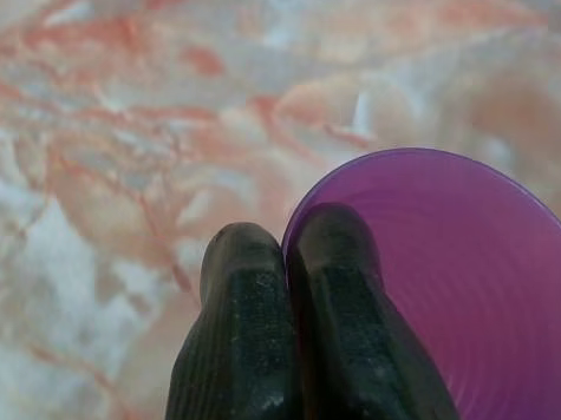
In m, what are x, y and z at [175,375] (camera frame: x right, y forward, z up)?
(-0.014, 0.064, -0.023)

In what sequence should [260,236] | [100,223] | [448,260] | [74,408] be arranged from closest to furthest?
[260,236] → [448,260] → [74,408] → [100,223]

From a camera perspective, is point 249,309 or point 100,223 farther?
point 100,223

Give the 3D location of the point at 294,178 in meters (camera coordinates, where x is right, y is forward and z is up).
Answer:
(0.007, 0.240, 0.015)

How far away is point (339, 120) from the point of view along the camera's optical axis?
0.867ft

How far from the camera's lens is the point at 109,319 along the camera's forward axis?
0.191 meters

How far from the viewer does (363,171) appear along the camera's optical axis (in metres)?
0.121

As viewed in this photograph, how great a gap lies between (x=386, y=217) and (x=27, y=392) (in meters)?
0.146

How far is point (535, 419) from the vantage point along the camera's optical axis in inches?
4.37

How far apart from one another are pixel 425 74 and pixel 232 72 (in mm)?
116

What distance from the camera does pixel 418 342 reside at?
66 millimetres

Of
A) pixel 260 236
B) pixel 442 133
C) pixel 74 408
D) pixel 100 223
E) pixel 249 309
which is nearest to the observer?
pixel 249 309

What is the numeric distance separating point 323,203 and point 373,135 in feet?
0.539

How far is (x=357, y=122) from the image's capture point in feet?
0.872

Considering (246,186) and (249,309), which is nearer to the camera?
(249,309)

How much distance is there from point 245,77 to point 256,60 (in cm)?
1.5

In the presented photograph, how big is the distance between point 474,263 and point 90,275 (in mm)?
149

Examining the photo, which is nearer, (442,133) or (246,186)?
(246,186)

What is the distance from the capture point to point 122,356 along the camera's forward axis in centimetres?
18.5

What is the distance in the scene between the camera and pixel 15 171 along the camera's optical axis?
0.217 meters

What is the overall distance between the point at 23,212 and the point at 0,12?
0.455ft

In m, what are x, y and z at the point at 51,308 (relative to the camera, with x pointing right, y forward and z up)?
(-0.094, 0.189, -0.040)

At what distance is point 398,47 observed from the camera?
302mm
